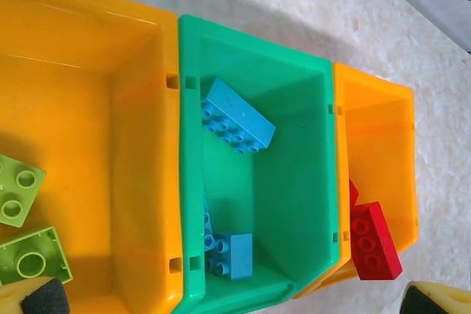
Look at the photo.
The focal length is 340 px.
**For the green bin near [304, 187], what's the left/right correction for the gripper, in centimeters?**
right by 5.3 cm

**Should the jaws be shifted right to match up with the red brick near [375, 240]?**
yep

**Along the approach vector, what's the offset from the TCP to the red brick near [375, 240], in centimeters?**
16.3 cm

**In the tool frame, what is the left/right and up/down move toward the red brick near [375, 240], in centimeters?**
right by 12.0 cm; down by 10.5 cm

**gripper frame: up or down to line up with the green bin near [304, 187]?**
down

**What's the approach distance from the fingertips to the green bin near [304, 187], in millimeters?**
149 mm

